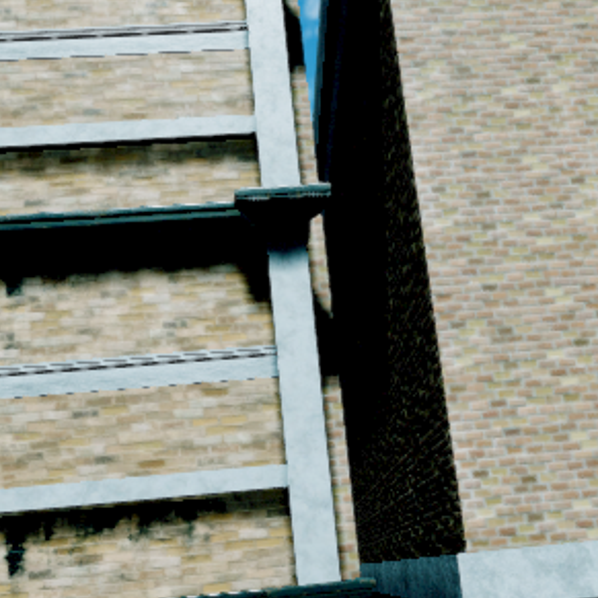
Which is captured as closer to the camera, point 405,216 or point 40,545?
point 40,545

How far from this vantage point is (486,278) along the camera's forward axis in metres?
5.25

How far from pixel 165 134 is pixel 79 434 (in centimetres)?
243

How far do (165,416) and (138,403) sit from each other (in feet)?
0.71

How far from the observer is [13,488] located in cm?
440

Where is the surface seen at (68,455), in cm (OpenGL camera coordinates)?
(-164, -113, -458)

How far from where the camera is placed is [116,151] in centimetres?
557

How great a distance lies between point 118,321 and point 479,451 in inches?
112

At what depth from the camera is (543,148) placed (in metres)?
5.73

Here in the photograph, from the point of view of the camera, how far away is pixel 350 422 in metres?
10.9

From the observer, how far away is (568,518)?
450 cm

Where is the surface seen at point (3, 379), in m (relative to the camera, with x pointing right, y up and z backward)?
(-2.13, -0.62, -4.78)

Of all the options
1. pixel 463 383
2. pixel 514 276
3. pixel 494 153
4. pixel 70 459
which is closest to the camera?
pixel 70 459

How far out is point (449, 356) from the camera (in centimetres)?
499

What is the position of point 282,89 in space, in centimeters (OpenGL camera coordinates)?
(-12, 155, -564)

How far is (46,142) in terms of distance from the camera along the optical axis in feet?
18.0

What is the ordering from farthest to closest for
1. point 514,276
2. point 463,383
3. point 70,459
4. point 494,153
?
point 494,153, point 514,276, point 463,383, point 70,459

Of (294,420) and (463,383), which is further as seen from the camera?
(463,383)

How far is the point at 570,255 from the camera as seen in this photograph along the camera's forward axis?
211 inches

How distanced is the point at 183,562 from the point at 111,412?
1201mm

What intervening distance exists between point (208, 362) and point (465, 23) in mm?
3696

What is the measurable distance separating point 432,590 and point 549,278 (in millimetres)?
2685

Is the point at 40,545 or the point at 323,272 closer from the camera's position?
the point at 40,545
